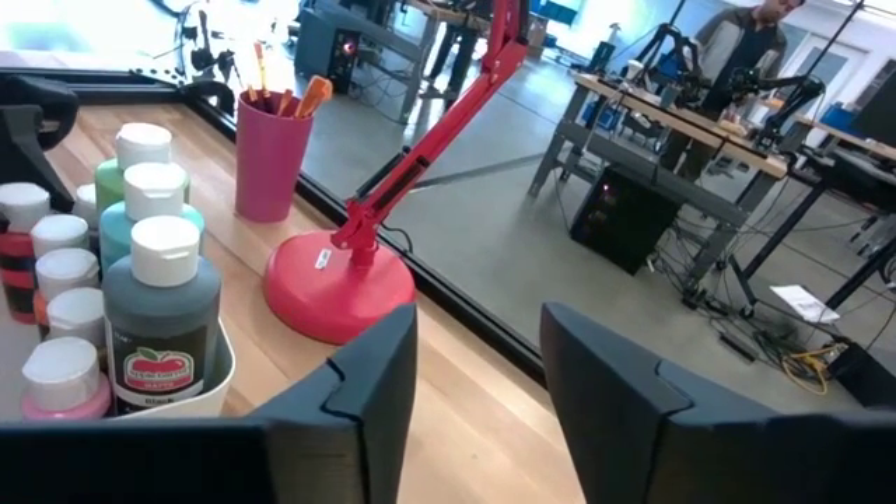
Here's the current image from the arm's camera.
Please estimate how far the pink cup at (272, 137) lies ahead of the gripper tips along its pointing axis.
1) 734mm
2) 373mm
2)
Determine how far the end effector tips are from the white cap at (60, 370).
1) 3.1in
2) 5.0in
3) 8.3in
3)
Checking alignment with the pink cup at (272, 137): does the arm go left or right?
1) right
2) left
2)
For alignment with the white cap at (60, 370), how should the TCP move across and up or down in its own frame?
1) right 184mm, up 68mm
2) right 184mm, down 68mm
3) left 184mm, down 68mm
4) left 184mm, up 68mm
3)
